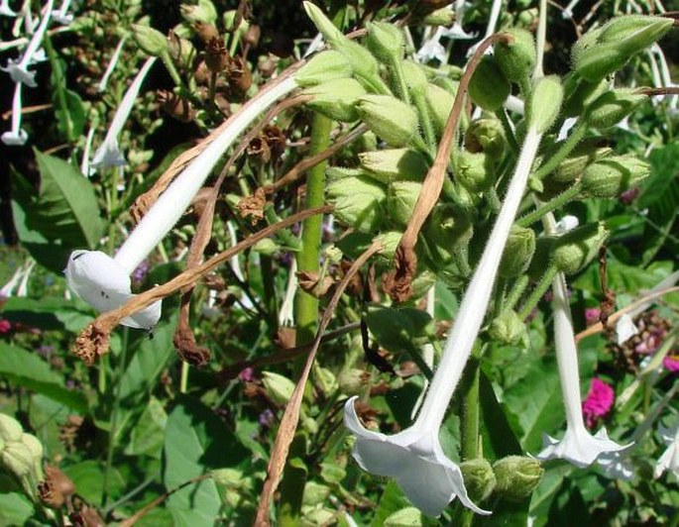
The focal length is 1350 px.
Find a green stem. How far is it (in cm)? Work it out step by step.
Location: (312, 232)
Edge pixels: (302, 343), (320, 115)
Size in pixels = sqrt((320 - 302)^2 + (343 - 115)^2) = 229 px
Physical size: about 6.9 cm
Distance = focal length * physical size / size in pixels = 1350 * 6.9 / 229 = 40.7 cm
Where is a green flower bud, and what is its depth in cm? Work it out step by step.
Location: (617, 44)
Edge pixels: (573, 68), (669, 18)
Size in pixels = sqrt((669 - 573)^2 + (68 - 18)^2) = 108 px
Physical size: about 2.5 cm
Distance = focal length * physical size / size in pixels = 1350 * 2.5 / 108 = 31.2 cm
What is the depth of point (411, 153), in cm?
33.0
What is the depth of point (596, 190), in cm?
32.6
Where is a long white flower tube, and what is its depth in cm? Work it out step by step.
Location: (421, 436)
Edge pixels: (403, 489), (534, 130)
Size in pixels = sqrt((534 - 403)^2 + (489 - 130)^2) = 382 px
Physical size: about 7.9 cm
Distance = focal length * physical size / size in pixels = 1350 * 7.9 / 382 = 27.9 cm
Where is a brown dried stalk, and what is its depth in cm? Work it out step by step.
Location: (297, 396)
Edge pixels: (254, 523), (373, 242)
Size in pixels = sqrt((373 - 254)^2 + (523 - 242)^2) = 305 px
Physical size: about 6.6 cm
Distance = focal length * physical size / size in pixels = 1350 * 6.6 / 305 = 29.2 cm
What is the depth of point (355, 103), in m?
0.325
